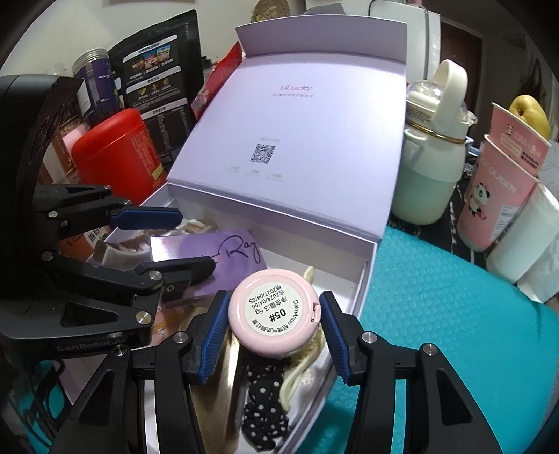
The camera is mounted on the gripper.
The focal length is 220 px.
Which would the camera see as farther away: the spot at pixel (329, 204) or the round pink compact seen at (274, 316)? That would be the spot at pixel (329, 204).
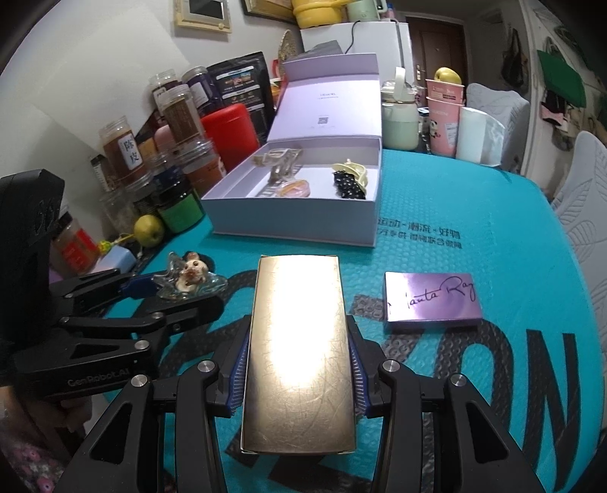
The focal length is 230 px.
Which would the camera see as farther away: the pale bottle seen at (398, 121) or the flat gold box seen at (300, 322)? That would be the pale bottle.
